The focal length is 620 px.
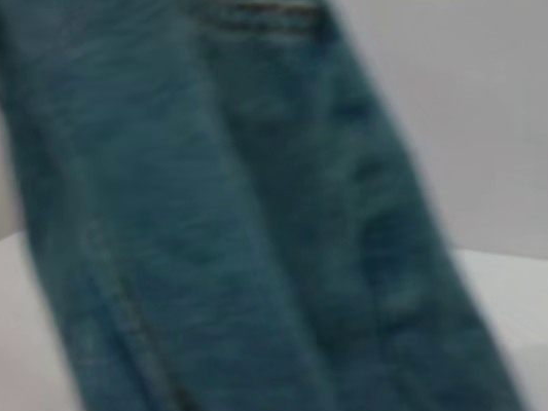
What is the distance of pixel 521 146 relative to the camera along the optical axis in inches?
14.65

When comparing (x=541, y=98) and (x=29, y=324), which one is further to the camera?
(x=29, y=324)

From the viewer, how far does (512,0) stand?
32.7 cm

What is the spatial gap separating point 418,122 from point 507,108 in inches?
2.34

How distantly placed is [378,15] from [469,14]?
5.7cm

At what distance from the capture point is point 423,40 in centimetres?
37.1

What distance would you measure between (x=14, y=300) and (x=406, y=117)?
37.0cm

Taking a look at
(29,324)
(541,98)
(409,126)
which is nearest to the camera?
(541,98)

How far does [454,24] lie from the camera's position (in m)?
0.353

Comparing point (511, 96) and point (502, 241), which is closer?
point (511, 96)

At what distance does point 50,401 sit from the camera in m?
0.397

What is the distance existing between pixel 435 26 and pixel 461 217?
0.448ft

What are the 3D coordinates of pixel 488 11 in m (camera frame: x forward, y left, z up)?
(0.338, -0.117, 0.106)

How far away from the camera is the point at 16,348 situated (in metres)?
0.470

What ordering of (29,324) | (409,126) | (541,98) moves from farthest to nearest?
(29,324) > (409,126) > (541,98)

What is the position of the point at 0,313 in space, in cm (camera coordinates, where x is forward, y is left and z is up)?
(53.3, 22.8, -9.1)

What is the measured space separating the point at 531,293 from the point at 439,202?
0.088 metres

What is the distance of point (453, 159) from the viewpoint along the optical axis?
0.406 metres

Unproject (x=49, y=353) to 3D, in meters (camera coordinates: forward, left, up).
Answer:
(0.450, 0.159, -0.105)

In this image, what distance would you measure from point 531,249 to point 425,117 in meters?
0.112

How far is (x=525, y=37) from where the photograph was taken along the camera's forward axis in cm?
33.4

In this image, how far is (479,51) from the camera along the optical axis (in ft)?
1.162
